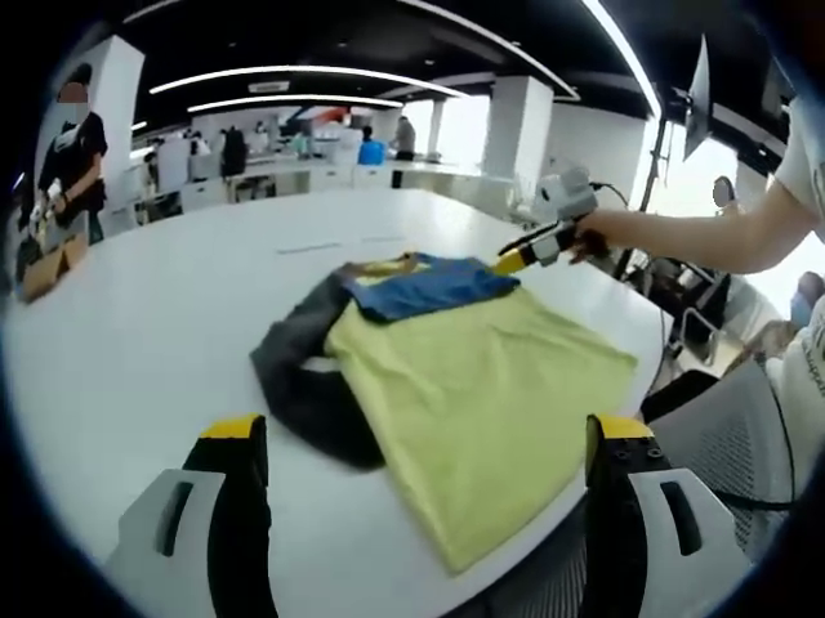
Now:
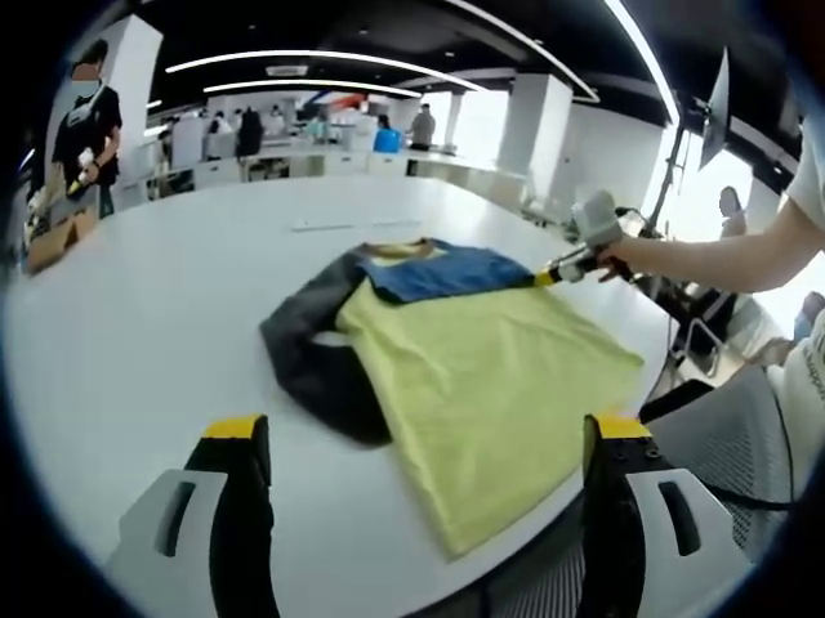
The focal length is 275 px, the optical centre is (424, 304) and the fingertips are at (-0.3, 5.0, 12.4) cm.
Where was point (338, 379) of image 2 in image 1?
[329, 405]
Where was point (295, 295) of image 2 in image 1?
[284, 321]
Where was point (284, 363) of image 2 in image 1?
[275, 392]
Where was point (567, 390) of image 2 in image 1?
[561, 398]
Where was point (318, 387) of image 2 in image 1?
[310, 415]
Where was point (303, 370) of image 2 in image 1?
[294, 398]
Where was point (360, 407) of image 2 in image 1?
[352, 432]
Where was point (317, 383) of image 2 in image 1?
[309, 410]
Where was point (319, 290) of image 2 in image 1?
[305, 315]
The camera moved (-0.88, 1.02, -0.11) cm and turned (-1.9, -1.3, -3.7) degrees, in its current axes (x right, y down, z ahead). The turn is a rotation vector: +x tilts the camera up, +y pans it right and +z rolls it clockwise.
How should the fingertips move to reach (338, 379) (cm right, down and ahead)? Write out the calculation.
In image 1: (329, 405)
Lens distortion: small
Without the rotation = (329, 405) rotated by (1.9, 1.3, 3.7) degrees = (331, 388)
Disparity in y = 388 - 379 = 9 px, too small to triangulate
Estimated depth ≈ 22.1 cm
Right of the camera ≈ -7.4 cm
Down from the camera ≈ 6.4 cm
Offset = (right, down, depth) - fingertips = (-7.4, 6.4, 22.1) - (-0.3, 5.0, 12.4) = (-7.1, 1.4, 9.7) cm
Between the fingers? no
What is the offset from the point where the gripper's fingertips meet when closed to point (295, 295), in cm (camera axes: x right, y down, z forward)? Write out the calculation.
In image 1: (284, 321)
Lens distortion: small
Without the rotation = (284, 321) rotated by (1.9, 1.3, 3.7) degrees = (291, 303)
Disparity in y = 303 - 295 = 8 px, too small to triangulate
Estimated depth ≈ 29.5 cm
Right of the camera ≈ -15.0 cm
Down from the camera ≈ -1.1 cm
Offset = (right, down, depth) - fingertips = (-15.0, -1.1, 29.5) - (-0.3, 5.0, 12.4) = (-14.7, -6.1, 17.1) cm
Between the fingers? no
